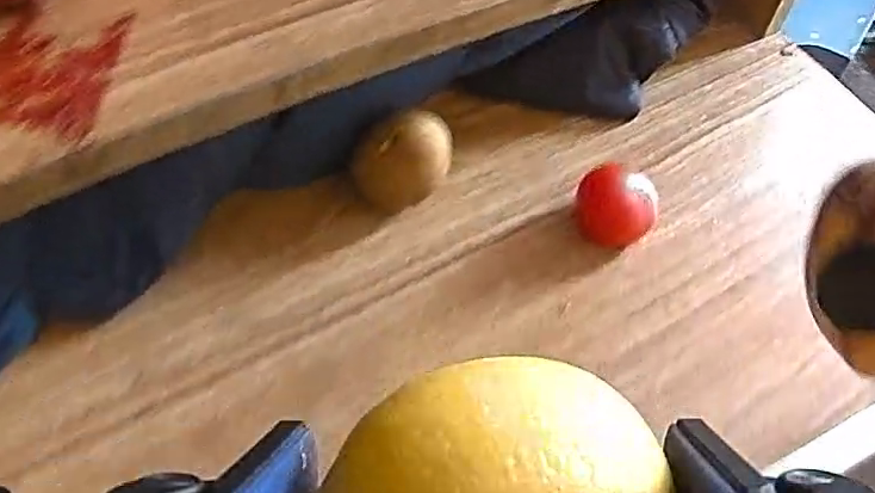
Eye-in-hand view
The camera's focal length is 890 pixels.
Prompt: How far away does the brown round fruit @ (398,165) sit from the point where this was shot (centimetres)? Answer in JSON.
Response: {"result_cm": 24.8}

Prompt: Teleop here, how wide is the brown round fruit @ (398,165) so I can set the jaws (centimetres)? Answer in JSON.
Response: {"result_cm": 3.1}

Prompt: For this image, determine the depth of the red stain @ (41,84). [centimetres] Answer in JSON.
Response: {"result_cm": 17.8}

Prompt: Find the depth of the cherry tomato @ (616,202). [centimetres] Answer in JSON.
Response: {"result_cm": 26.1}

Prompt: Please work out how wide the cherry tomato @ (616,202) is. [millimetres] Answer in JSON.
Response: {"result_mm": 25}

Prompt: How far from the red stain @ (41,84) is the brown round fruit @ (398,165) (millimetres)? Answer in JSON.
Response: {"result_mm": 104}

